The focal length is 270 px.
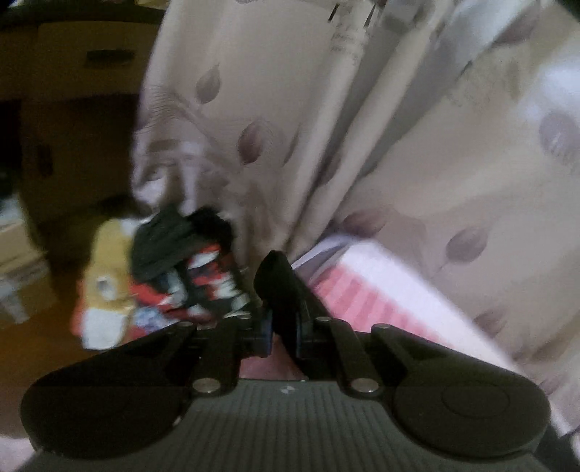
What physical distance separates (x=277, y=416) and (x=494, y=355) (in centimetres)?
37.6

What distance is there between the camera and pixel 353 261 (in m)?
0.283

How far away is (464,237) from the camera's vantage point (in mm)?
376

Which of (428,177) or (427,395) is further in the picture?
(428,177)

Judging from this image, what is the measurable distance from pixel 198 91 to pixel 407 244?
1.624ft

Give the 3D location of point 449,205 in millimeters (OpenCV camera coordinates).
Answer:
(257, -57, 366)

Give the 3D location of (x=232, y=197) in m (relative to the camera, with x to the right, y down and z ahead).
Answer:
(-0.112, -0.090, 0.533)

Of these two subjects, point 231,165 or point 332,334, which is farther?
point 231,165

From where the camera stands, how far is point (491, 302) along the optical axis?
1.214ft

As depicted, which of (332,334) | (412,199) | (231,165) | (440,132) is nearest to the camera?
(332,334)

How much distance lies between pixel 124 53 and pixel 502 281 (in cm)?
79.9

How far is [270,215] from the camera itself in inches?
17.06

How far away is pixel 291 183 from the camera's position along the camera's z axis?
37.0 centimetres

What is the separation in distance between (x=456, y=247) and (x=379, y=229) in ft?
0.470

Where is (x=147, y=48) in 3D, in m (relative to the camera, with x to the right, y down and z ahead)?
(-0.264, -0.363, 0.353)

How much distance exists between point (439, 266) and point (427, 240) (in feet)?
0.161

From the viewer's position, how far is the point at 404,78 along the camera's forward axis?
0.255 metres

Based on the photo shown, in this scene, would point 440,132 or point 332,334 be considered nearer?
point 332,334

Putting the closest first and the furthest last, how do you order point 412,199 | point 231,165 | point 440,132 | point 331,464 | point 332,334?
1. point 331,464
2. point 332,334
3. point 440,132
4. point 412,199
5. point 231,165

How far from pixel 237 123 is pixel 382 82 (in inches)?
11.58

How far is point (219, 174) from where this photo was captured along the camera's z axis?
1.735 ft

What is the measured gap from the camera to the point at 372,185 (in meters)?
0.399

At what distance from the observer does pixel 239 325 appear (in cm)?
9.9
